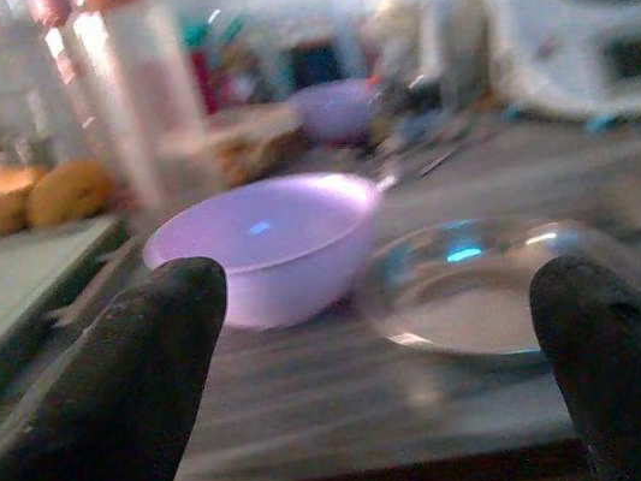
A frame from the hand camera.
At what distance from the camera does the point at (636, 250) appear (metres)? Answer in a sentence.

Measured from the camera, the point at (636, 250) is 0.264 metres away.

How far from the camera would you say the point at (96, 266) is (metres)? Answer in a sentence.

The distance between the lens and the point at (96, 266) is 0.421 metres.

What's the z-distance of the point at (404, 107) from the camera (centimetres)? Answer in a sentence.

From the viewpoint of this photo, the point at (404, 107) is 69.3 centimetres away.

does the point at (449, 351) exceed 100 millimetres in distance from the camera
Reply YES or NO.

YES.

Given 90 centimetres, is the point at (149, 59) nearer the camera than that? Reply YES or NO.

YES.

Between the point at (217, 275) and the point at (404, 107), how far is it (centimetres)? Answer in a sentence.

Measured point to point, the point at (404, 107) and the point at (217, 275) are 64.2 centimetres apart.

